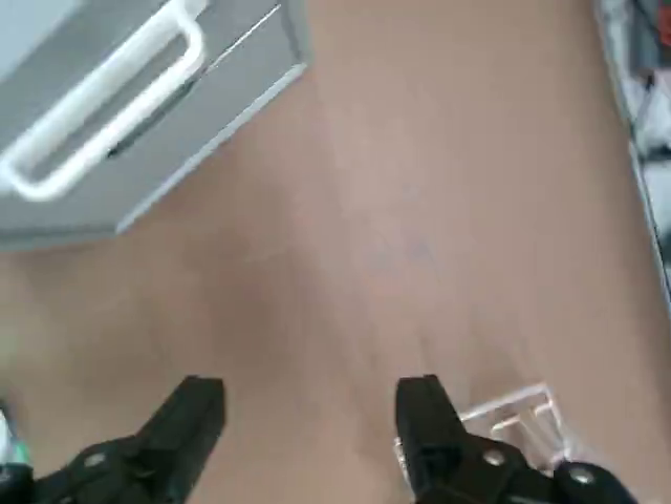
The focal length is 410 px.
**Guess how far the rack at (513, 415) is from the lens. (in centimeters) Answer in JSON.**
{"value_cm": 57.4}

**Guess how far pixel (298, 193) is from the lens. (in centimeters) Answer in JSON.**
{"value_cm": 54.1}

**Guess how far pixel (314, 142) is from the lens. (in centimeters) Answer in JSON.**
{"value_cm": 53.3}

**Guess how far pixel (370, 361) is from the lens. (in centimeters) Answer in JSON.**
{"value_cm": 56.6}

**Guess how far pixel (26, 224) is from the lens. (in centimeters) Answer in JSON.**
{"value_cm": 36.9}

